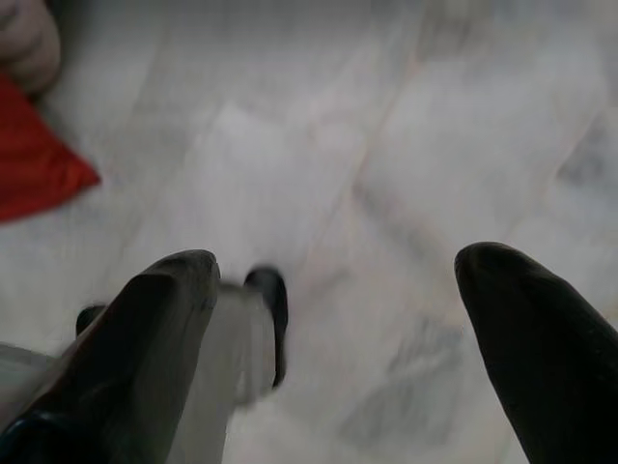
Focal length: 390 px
(1) Distance, the surface at x=417, y=44 to the surface at x=75, y=305?
Solution: 70.3 centimetres
(2) Distance, the surface at x=184, y=126 to the surface at x=39, y=295?
Solution: 36.7 centimetres
(3) Distance, the surface at x=376, y=218 to the surface at x=425, y=410?
Solution: 32.0 centimetres
(4) Can you tell how far the surface at x=136, y=188 is from the camera?
Solution: 63.4 centimetres
(5) How far does the surface at x=376, y=218 lie from the point of view of this shot?
Solution: 62.6 centimetres
(6) Range to the surface at x=184, y=126?
Solution: 63.6 centimetres
(7) Depth reading at the surface at x=75, y=305?
Solution: 63.4 centimetres
